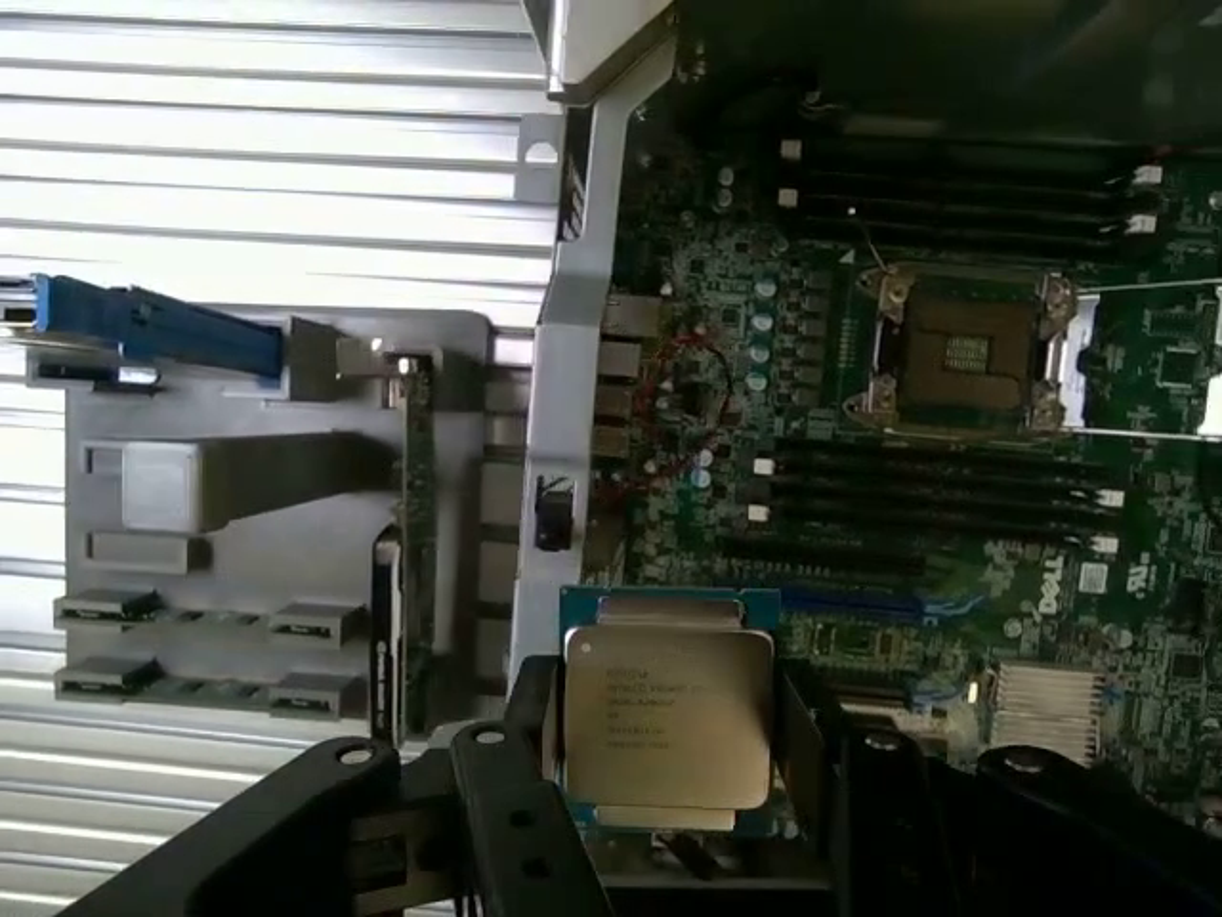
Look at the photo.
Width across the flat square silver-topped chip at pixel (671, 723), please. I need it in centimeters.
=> 3.9 centimeters
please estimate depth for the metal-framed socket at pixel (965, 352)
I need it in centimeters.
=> 33.5 centimeters
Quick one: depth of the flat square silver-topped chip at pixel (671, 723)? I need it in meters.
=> 0.141 meters
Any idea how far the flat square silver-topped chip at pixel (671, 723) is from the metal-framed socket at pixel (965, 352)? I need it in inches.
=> 10.4 inches
